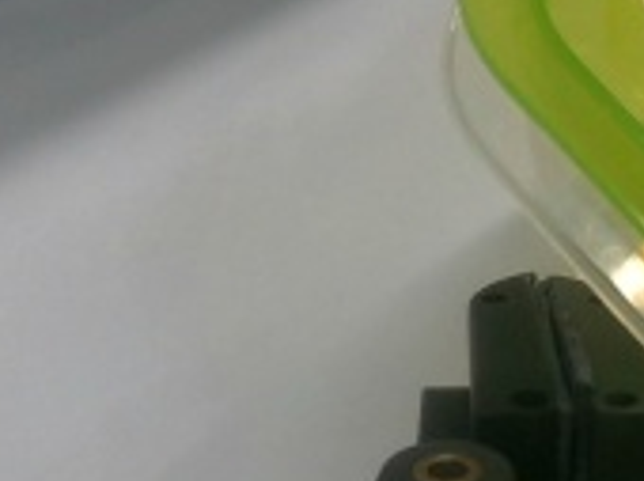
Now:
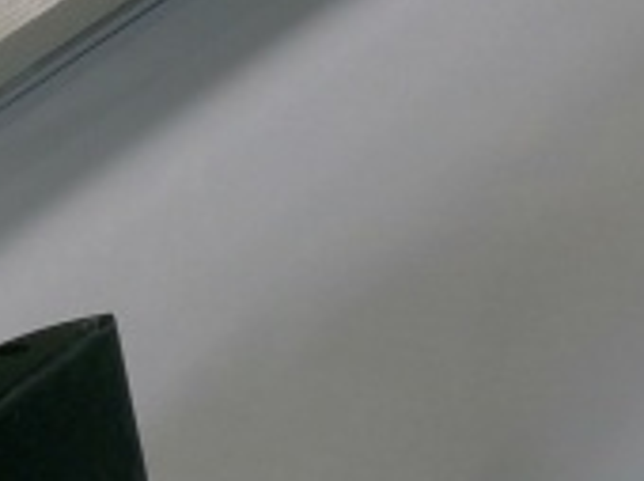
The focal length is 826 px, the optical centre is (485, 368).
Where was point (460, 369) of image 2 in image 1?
hidden
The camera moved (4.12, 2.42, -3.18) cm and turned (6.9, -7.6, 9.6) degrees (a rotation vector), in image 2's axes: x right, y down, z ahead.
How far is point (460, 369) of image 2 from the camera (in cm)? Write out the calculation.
Same point in image 1: hidden, so can't triangulate
Depth: about 15.3 cm
